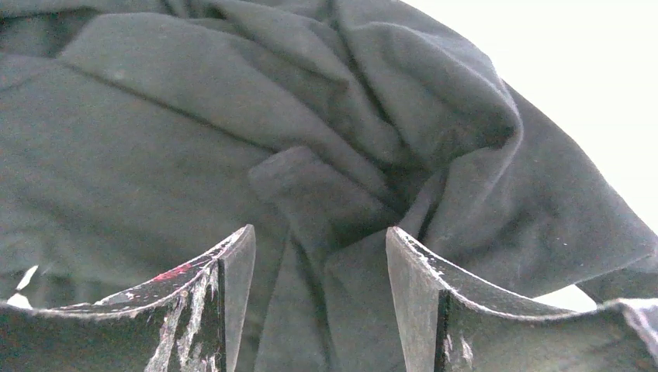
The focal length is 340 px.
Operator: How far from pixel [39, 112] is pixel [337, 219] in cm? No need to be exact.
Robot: around 17 cm
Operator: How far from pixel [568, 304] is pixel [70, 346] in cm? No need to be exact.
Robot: around 26 cm
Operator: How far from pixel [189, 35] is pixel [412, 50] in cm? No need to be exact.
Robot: around 12 cm
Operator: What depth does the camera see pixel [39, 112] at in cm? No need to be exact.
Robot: around 18 cm
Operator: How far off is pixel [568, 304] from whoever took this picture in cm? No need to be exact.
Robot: around 21 cm
